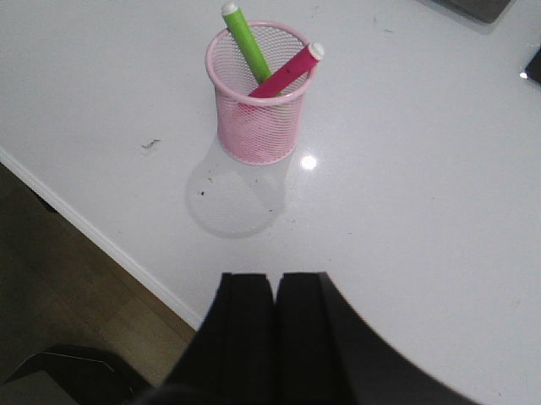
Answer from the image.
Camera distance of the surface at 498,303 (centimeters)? The depth is 35.4 cm.
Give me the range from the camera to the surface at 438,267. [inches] About 14.4 in from the camera.
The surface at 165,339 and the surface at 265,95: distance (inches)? Just about 33.0 in.
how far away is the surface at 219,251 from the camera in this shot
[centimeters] Its depth is about 36.0 cm.
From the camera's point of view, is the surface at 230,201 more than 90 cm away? No.
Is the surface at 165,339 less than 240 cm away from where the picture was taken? Yes.
